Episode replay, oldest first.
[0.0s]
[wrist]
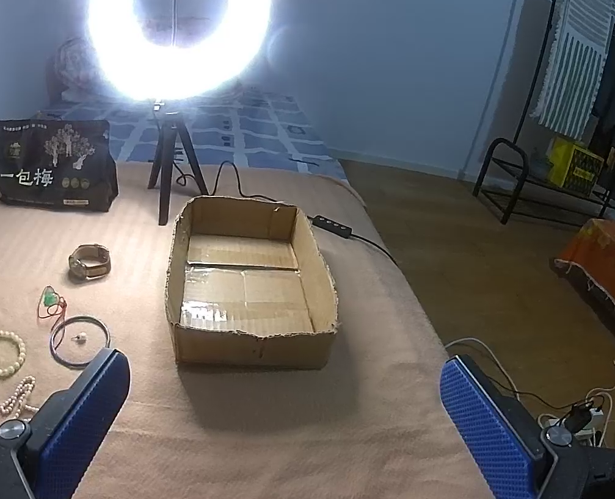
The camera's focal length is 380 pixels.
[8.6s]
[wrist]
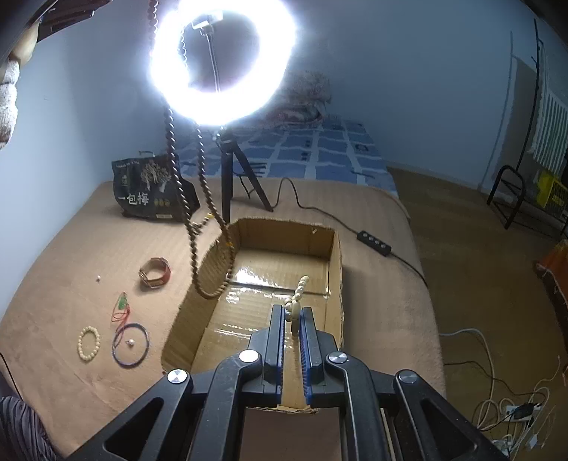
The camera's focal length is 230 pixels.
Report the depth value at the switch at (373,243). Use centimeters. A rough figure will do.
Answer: 40 centimeters.
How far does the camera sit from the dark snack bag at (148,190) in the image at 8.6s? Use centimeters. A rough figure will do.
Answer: 46 centimeters.
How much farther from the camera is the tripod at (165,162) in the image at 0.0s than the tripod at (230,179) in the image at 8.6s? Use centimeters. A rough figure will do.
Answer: 14 centimeters.
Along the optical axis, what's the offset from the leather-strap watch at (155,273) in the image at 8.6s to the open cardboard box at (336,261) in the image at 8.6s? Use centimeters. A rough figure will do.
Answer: -5 centimeters.
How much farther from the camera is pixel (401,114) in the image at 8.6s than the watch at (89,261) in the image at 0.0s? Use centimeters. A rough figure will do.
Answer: 87 centimeters.
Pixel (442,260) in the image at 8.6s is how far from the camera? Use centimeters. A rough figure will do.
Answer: 82 centimeters.
